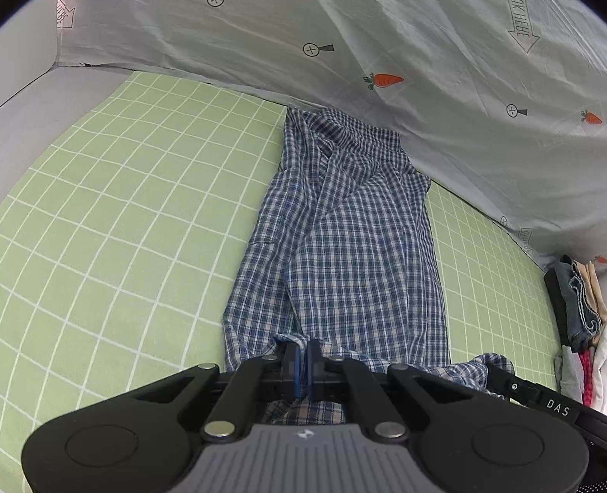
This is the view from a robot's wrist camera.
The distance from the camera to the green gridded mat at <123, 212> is 10.0 inches.
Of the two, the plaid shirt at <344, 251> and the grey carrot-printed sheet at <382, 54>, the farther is the grey carrot-printed sheet.
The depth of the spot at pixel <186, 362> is 8.0 inches.
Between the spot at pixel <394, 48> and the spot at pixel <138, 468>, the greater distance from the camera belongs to the spot at pixel <394, 48>.
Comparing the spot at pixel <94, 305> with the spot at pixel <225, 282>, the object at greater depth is the spot at pixel <225, 282>.
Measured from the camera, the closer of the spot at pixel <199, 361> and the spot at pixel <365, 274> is the spot at pixel <199, 361>.
